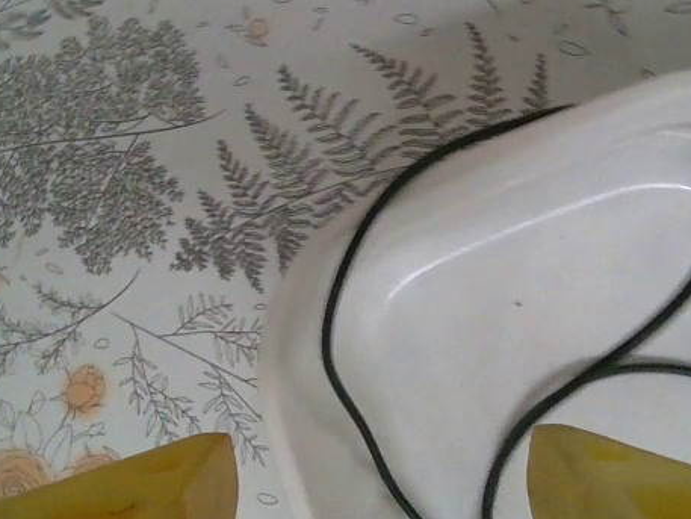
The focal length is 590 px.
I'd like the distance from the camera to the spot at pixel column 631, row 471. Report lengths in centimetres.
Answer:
Roughly 7.3 centimetres.
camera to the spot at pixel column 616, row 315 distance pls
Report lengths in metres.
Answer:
Roughly 0.186 metres.
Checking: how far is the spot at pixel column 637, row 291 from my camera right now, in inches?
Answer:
Roughly 7.2 inches.
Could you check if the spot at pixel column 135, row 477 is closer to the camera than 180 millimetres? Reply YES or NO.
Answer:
YES.
